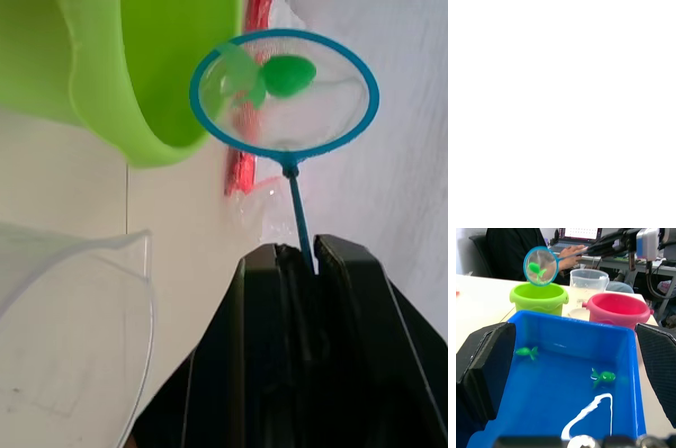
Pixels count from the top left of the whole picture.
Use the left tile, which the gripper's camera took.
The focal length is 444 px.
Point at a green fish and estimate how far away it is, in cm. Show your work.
Pixel: (288, 76)
Endpoints: (225, 72), (305, 87)
Size in the image = √((305 - 225)² + (87 - 72)²) = 81 px
Real size ≈ 3.3 cm
Depth = focal length · real size / size in the image = 444 · 3.3 / 81 = 18.1 cm
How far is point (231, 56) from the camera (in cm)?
17.8
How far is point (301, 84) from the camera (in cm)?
17.5
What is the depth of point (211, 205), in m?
0.475
